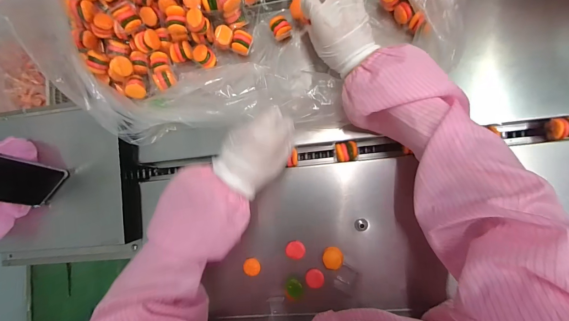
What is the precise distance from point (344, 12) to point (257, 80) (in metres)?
0.14

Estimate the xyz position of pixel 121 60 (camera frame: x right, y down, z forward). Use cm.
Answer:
(-25.2, -15.5, 41.0)

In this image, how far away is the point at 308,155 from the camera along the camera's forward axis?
0.47 m

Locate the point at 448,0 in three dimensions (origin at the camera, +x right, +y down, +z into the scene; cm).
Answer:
(19.5, -19.1, 31.7)

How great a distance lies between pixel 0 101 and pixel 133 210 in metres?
1.08

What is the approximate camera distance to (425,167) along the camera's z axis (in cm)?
30.7

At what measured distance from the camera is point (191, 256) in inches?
11.74

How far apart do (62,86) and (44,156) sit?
17.9 cm

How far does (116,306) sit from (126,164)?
0.23 m

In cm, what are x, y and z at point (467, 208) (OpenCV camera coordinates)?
(19.9, 5.1, 28.7)

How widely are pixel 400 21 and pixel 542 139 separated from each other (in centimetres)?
27.9

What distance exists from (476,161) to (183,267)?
0.34 metres

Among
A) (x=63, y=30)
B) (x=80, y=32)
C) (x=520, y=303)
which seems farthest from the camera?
(x=80, y=32)

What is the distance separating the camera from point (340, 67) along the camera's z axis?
0.35 m

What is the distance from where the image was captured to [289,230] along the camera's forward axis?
0.45 metres

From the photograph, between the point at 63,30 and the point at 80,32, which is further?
the point at 80,32

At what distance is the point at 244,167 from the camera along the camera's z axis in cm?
30.2

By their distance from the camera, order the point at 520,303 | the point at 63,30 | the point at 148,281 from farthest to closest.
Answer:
the point at 63,30 > the point at 148,281 > the point at 520,303

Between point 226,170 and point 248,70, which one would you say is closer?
point 226,170

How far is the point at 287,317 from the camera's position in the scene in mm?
408

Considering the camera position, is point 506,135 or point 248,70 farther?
point 506,135

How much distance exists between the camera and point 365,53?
0.33 m

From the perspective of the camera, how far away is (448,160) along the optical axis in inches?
11.41
